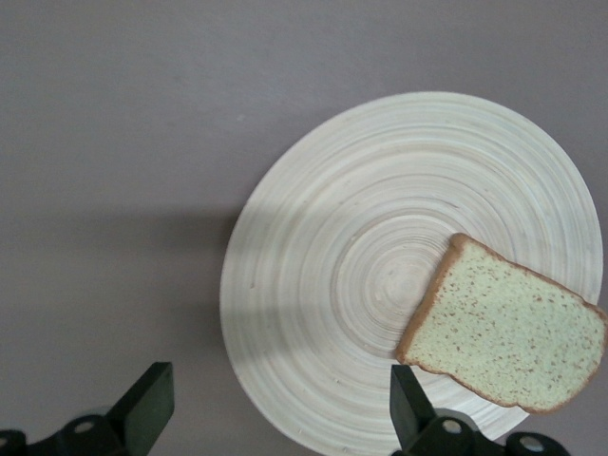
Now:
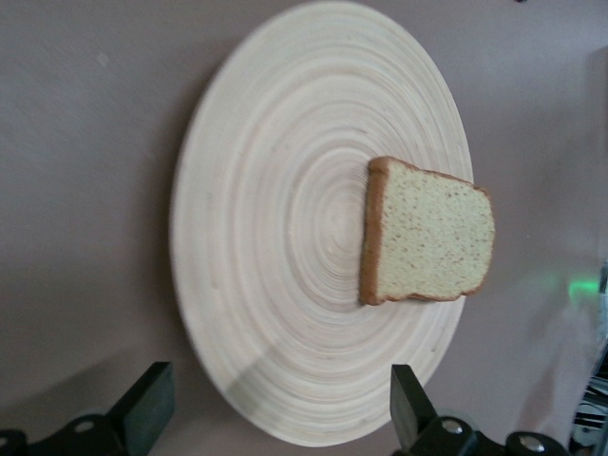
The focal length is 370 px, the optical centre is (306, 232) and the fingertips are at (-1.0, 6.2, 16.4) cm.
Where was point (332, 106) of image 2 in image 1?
[417, 177]
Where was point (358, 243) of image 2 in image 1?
[413, 303]
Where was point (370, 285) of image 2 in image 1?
[403, 344]
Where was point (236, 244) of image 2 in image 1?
[282, 264]
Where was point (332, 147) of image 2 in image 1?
[409, 212]
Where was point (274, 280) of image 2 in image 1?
[310, 301]
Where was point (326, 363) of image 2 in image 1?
[334, 385]
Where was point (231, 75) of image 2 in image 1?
[304, 146]
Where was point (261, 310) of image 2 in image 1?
[289, 318]
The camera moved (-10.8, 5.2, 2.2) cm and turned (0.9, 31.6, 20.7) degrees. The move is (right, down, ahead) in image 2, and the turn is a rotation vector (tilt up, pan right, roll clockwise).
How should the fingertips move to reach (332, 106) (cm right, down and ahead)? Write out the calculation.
Match in image 1: (417, 177)
Lens distortion: small
Without the rotation = (417, 177) rotated by (-0.9, -31.6, -20.7) degrees = (186, 184)
Parallax in x = 186 - 332 = -146 px
Pixels from centre = 186 - 306 = -120 px
Depth = (focal length * move right - pixels from centre * move ahead) / parallax = (370 * (-10.8) - (-120) * 2.2) / (-146) = (-3996 - (-264)) / (-146) = -3732 / (-146) = 25.6 cm
Right of the camera = (x - centre x) * depth / focal length = (332 - 306) * 25.6 / 370 = 1.8 cm
Down from the camera = (y - centre y) * depth / focal length = (106 - 232) * 25.6 / 370 = -8.7 cm
From the fingertips = (right, down, depth) - fingertips = (1.8, -8.7, 25.6) - (-1.0, 6.2, 16.4) = (2.8, -14.9, 9.2) cm
Is that point where the fingertips would close? no
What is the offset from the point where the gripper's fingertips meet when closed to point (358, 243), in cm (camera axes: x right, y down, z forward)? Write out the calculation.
Match in image 1: (413, 303)
Lens distortion: small
Without the rotation = (413, 303) rotated by (-0.9, -31.6, -20.7) degrees = (228, 303)
Parallax in x = 228 - 358 = -130 px
Pixels from centre = 228 - 306 = -78 px
Depth = (focal length * move right - pixels from centre * move ahead) / parallax = (370 * (-10.8) - (-78) * 2.2) / (-130) = (-3996 - (-171.6)) / (-130) = -3824.4 / (-130) = 29.4 cm
Right of the camera = (x - centre x) * depth / focal length = (358 - 306) * 29.4 / 370 = 4.1 cm
Down from the camera = (y - centre y) * depth / focal length = (243 - 232) * 29.4 / 370 = 0.9 cm
From the fingertips = (right, down, depth) - fingertips = (4.1, 0.9, 29.4) - (-1.0, 6.2, 16.4) = (5.1, -5.3, 13.0) cm
Is that point where the fingertips would close? no
